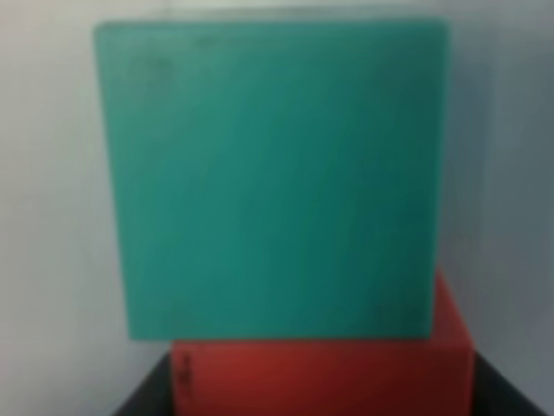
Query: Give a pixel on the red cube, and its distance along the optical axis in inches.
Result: (319, 409), 3.7 inches
